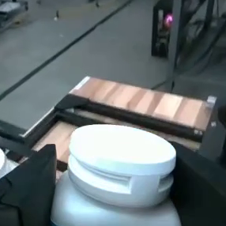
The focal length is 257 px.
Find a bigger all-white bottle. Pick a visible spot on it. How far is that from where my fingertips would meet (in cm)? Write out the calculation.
Where the fingertips would meet: pixel (107, 156), depth ≈ 11.0 cm
Bigger all-white bottle: pixel (121, 156), depth ≈ 8.2 cm
Forward = object depth - fingertip depth = 8.2 - 11.0 = -2.8 cm
Right of the fingertips ≈ 0.2 cm
Down from the fingertips ≈ -0.5 cm
Total distance = √(forward² + right² + down²) = √((-2.8)² + 0.2² + (-0.5)²) = 2.9 cm
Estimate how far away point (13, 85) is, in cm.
232.9
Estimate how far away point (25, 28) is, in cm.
350.4
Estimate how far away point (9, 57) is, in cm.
282.4
